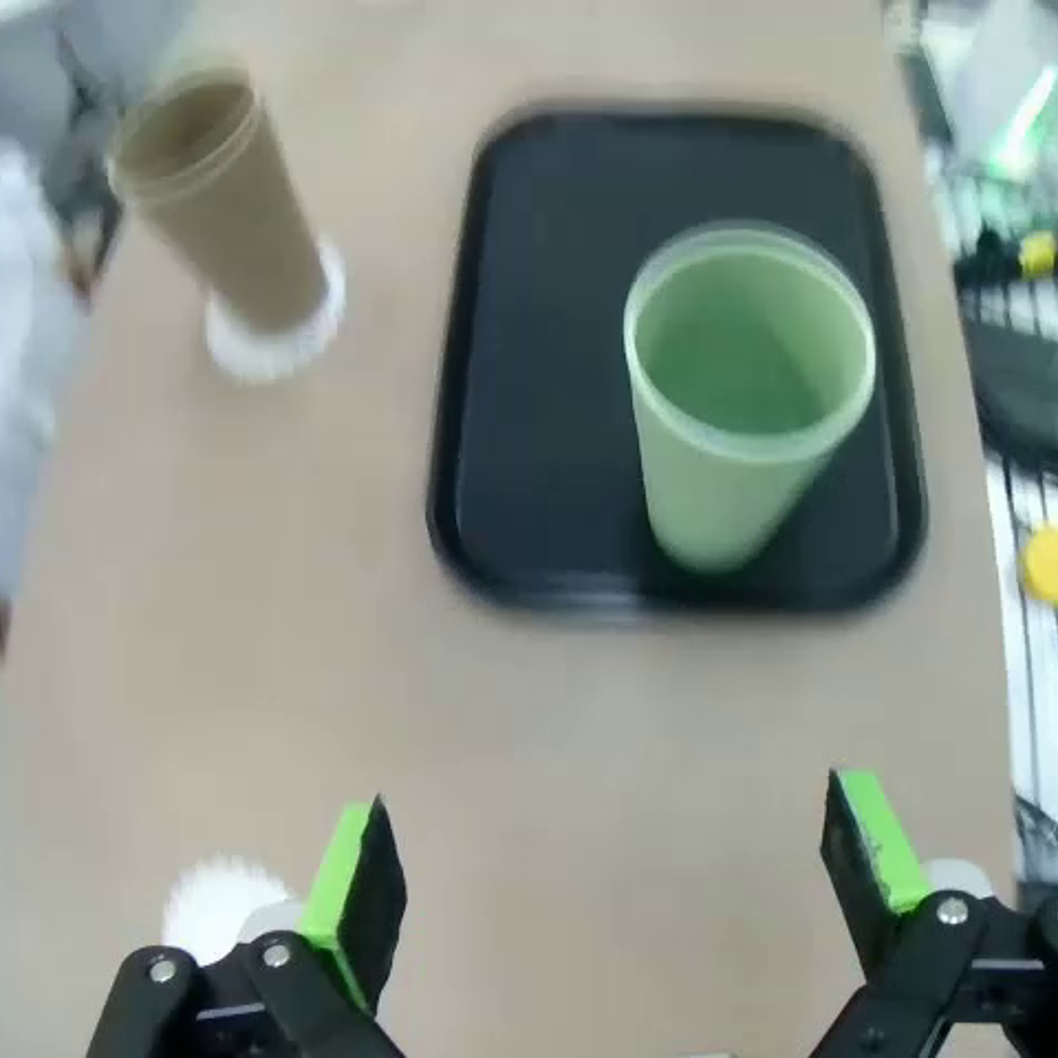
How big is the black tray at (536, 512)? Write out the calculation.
Real size: about 26.3 cm
Edges: (443, 357), (906, 363)
Size in pixels = sqrt((906 - 443)^2 + (363 - 357)^2) = 463 px
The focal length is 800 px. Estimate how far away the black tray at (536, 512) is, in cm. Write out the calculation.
Depth = focal length * real size / size in pixels = 800 * 26.3 / 463 = 45.4 cm
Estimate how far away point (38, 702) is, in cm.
37.9
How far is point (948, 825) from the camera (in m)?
0.368
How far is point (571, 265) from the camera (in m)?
0.458
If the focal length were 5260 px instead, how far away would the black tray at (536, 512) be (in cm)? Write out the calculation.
Depth = focal length * real size / size in pixels = 5260 * 26.3 / 463 = 298.8 cm
